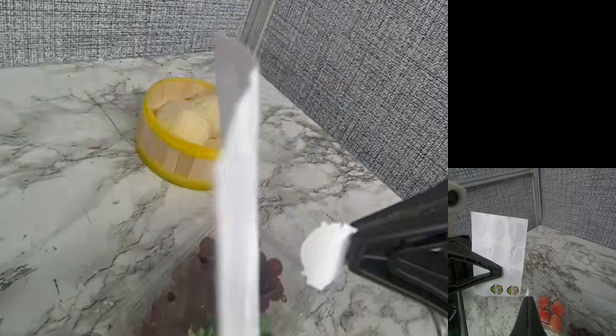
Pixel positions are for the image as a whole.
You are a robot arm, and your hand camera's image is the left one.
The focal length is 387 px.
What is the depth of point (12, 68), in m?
0.546
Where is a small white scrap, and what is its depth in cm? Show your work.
Pixel: (321, 255)
Endpoints: (301, 245), (344, 260)
Span in pixels = √((344 - 301)² + (260 - 245)²) = 46 px
Actual span ≈ 1.4 cm
Depth = focal length × actual span / span in pixels = 387 × 1.4 / 46 = 11.8 cm
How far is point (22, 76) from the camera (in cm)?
54.1
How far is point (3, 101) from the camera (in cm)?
49.5
